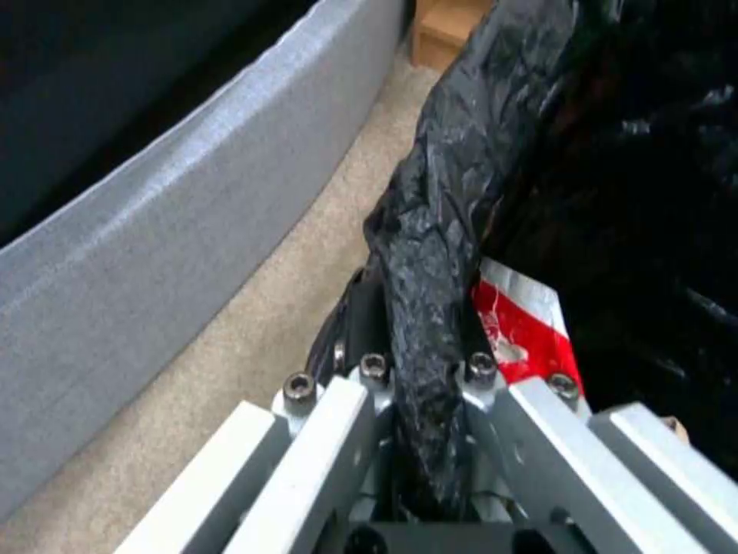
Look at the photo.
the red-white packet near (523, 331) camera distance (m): 0.225
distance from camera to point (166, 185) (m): 0.354
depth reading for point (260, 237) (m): 0.494
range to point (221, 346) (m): 0.468
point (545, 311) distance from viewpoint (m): 0.235
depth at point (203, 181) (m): 0.385
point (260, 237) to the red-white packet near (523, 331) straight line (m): 0.364
